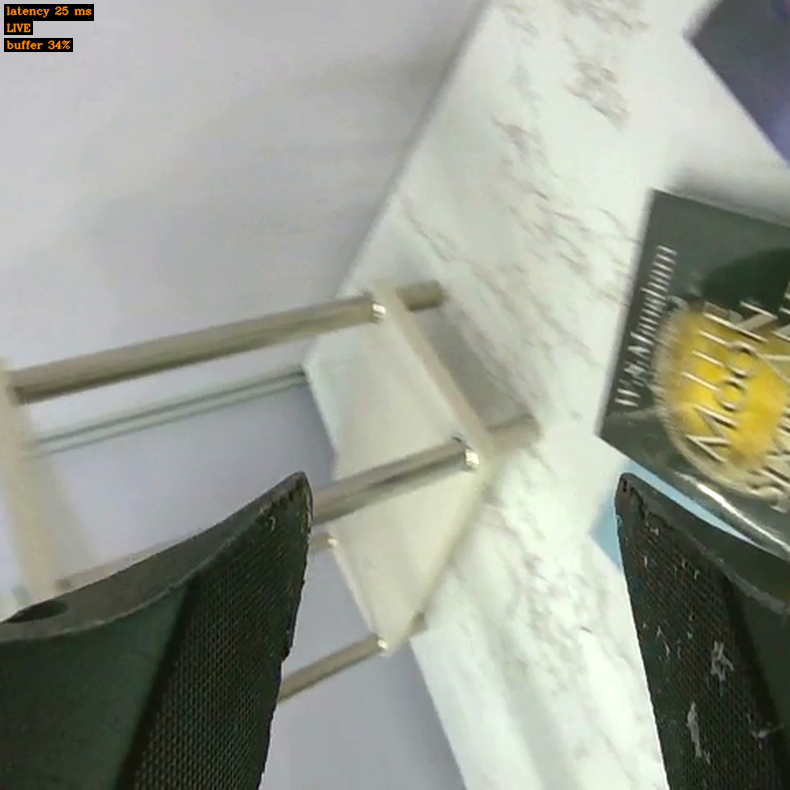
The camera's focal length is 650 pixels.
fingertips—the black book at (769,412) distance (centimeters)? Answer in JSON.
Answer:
{"value_cm": 20.5}
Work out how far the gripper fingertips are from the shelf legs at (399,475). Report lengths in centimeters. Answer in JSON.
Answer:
{"value_cm": 30.9}
